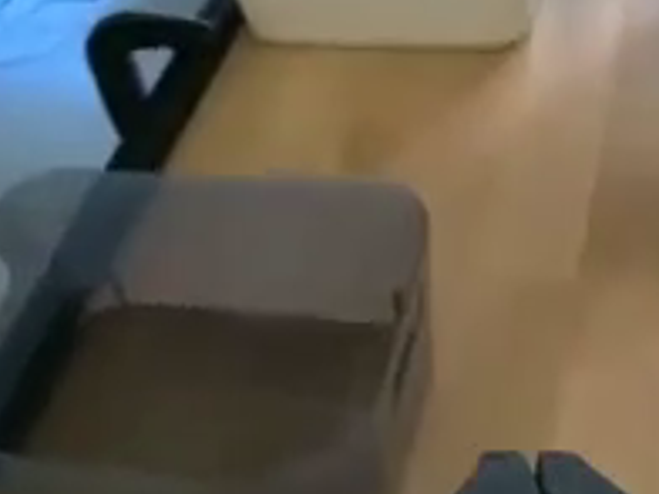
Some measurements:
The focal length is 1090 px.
### Tell me how far into the scene pixel column 361, row 462 sits, measured from the camera.
Approx. 39.8 centimetres

### Tell me how far into the scene pixel column 391, row 62 sits, measured from the camera.
Approx. 68.1 centimetres

### Tell me how far into the scene pixel column 472, row 367 sits, measured from the camera.
Approx. 49.2 centimetres

### Tell me how far into the scene pixel column 327, row 270 sits, measured from the camera.
Approx. 50.5 centimetres

### Tell me how far into the scene pixel column 388, row 126 sits, measured from the camera.
Approx. 63.4 centimetres

### Tell me how far into the scene pixel column 213, row 438 sits, measured from the camera.
Approx. 49.0 centimetres

